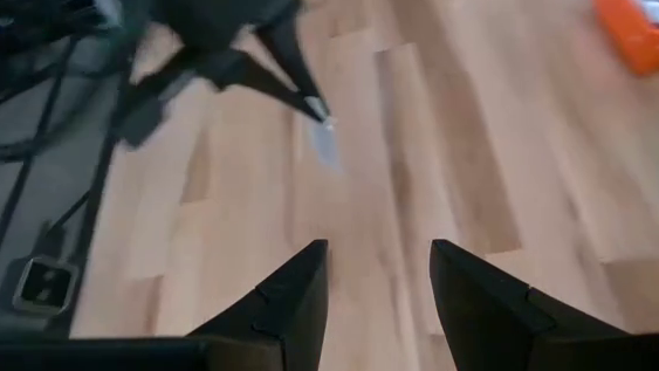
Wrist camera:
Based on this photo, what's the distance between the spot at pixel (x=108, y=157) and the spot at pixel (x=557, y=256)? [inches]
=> 18.4 inches
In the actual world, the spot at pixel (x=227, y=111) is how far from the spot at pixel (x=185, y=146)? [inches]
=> 2.3 inches
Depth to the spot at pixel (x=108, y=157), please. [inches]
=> 17.8 inches
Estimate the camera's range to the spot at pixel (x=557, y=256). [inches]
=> 10.0 inches
